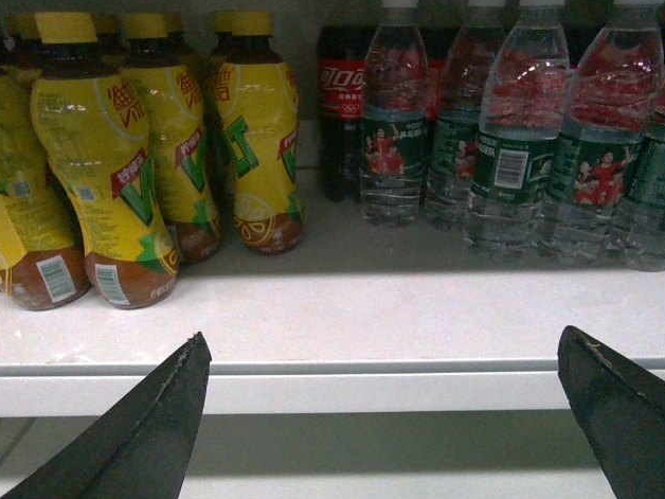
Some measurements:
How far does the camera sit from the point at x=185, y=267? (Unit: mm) Roughly 388mm.
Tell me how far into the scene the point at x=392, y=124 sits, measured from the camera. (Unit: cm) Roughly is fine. It's roughly 40cm from the lens.
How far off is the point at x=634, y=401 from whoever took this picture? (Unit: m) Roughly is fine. The camera is 0.08m from the point at x=634, y=401.
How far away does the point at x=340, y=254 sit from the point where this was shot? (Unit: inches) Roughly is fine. 16in or so.
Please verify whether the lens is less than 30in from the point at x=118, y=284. Yes.
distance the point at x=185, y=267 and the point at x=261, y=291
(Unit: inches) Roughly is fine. Approximately 3in.
